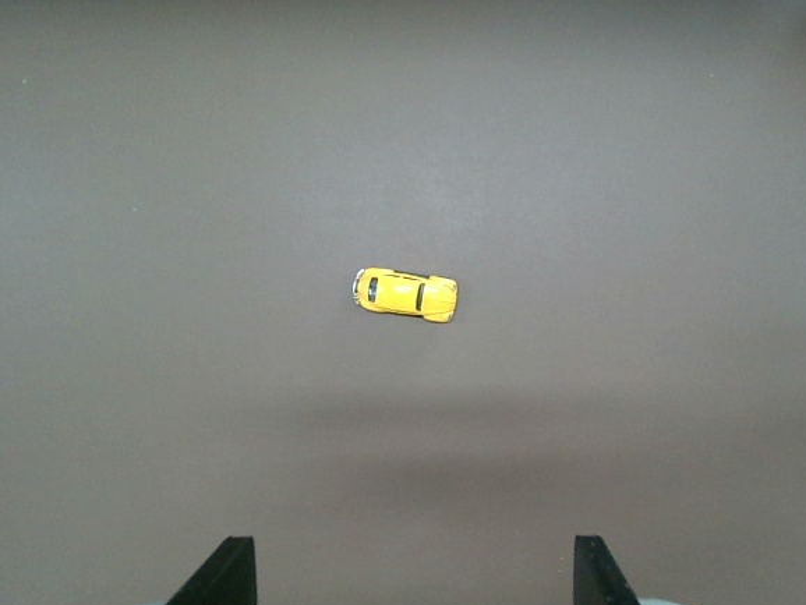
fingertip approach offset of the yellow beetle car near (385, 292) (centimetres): 40.5
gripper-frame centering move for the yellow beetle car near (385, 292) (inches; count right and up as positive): [-2.3, 3.0]
